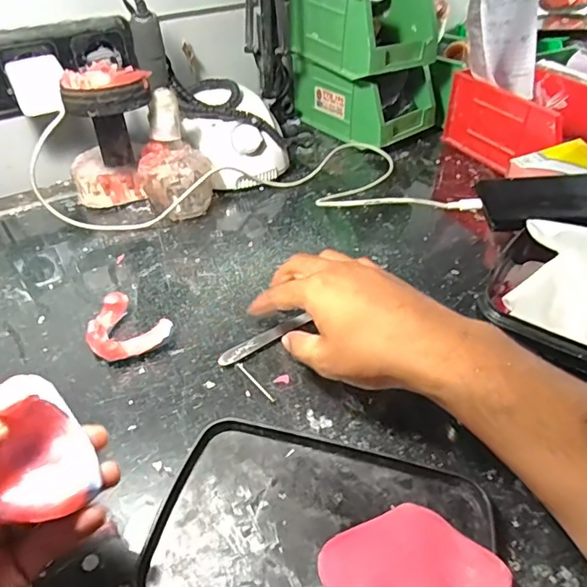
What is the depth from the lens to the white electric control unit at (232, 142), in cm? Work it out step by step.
Opposite edges: (209, 88), (255, 186)
True size across the view ≈ 12.2 cm
Size in pixels = √((255 - 209)² + (186 - 88)²) = 108 px
Focal length ≈ 520 px
Depth = focal length × true size / size in pixels = 520 × 12.2 / 108 = 58.7 cm
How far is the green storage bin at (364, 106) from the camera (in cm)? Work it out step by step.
Opposite edges: (293, 97), (435, 109)
True size across the view ≈ 18.5 cm
Size in pixels = √((435 - 293)² + (109 - 97)²) = 143 px
Depth = focal length × true size / size in pixels = 520 × 18.5 / 143 = 67.3 cm
